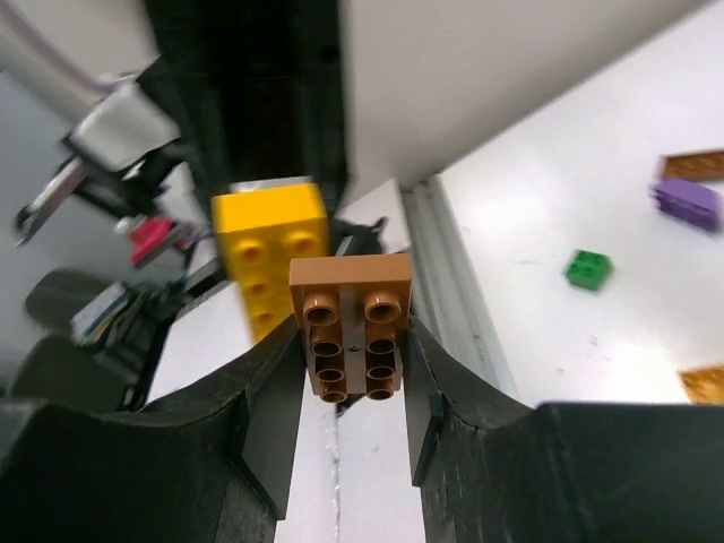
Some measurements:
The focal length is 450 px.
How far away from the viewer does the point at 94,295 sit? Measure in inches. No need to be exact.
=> Roughly 101 inches.
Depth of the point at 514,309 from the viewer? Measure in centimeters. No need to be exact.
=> Depth: 48 centimeters.
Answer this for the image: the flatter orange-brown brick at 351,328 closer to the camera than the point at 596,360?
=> yep
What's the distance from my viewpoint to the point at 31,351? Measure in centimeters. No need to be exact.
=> It's roughly 162 centimeters from the lens.
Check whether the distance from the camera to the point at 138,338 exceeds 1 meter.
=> yep
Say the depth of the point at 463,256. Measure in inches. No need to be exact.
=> It's 23 inches away.
